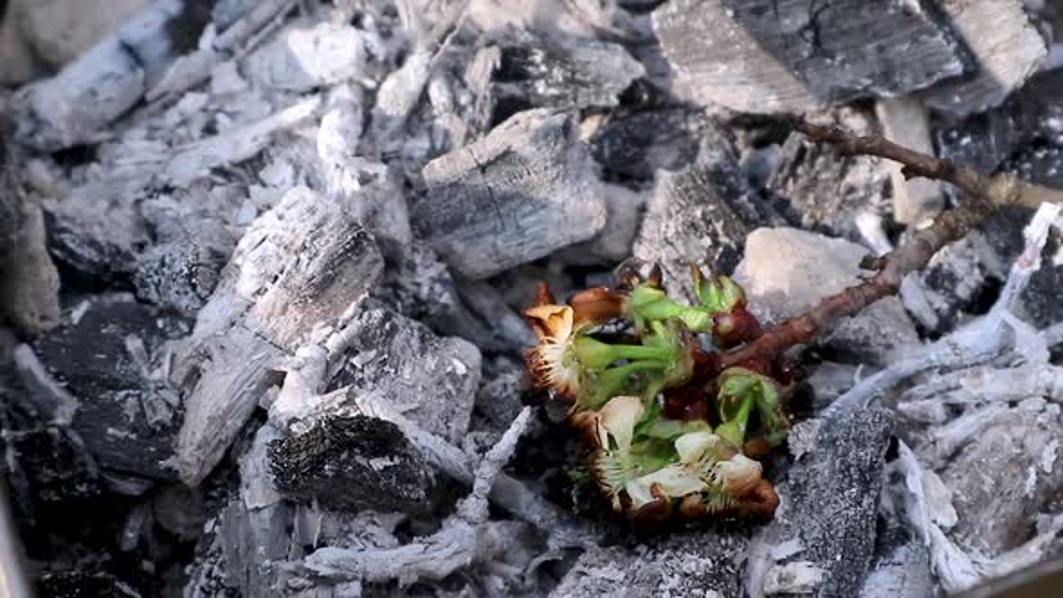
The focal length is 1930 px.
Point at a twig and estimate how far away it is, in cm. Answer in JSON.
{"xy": [438, 544], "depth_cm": 36.2}
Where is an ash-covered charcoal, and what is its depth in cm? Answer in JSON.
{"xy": [267, 317], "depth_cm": 38.0}
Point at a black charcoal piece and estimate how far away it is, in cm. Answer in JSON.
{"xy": [510, 195], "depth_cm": 40.1}
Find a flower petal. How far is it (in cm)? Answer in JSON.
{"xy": [667, 483], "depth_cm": 35.1}
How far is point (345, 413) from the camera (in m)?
0.362
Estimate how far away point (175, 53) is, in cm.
44.1
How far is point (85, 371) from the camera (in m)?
0.384
